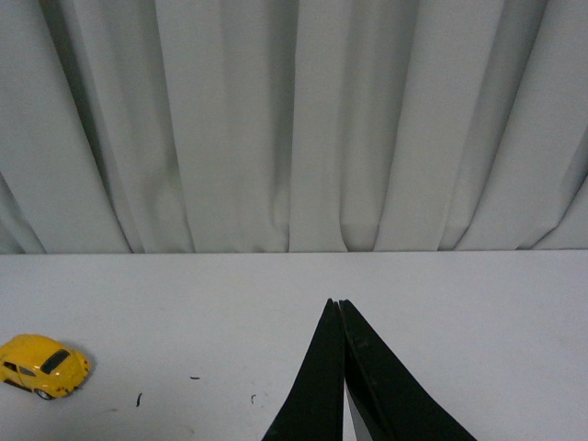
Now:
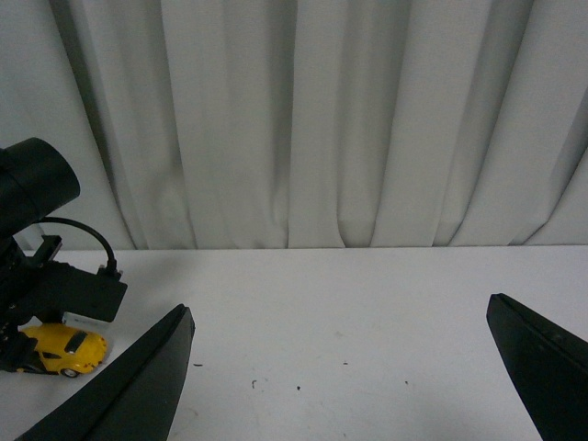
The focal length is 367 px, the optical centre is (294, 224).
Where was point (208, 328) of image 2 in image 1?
[205, 338]
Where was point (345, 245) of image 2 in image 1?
[348, 249]
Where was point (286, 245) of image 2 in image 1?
[286, 249]
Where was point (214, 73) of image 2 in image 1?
[211, 70]
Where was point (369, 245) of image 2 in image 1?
[373, 249]
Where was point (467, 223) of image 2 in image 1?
[474, 227]
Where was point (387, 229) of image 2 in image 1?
[391, 233]
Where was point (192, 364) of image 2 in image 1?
[188, 377]
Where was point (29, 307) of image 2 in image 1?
moved
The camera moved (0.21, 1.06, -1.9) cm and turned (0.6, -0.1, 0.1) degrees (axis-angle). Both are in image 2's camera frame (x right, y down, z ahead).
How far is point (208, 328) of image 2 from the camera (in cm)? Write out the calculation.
Same point in image 1: (205, 338)
Lens distortion: small
Corrected for the turn = (205, 338) rotated by (-0.6, 0.1, -0.1) degrees = (206, 342)
Parallax in y = 342 - 328 = 14 px
Pixels from centre = 342 - 224 = 118 px
Depth = (focal length * move down - pixels from centre * move ahead) / parallax = (367 * 1.06 - 118 * (-1.9)) / 14 = (389.02 - (-224.2)) / 14 = 613.22 / 14 = 43.8 cm
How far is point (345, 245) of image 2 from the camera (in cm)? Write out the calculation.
Same point in image 1: (348, 249)
Lens distortion: small
Corrected for the turn = (348, 249) rotated by (-0.6, 0.1, -0.1) degrees = (349, 253)
Parallax in y = 253 - 245 = 8 px, too small to triangulate
Estimated depth ≈ 57.0 cm
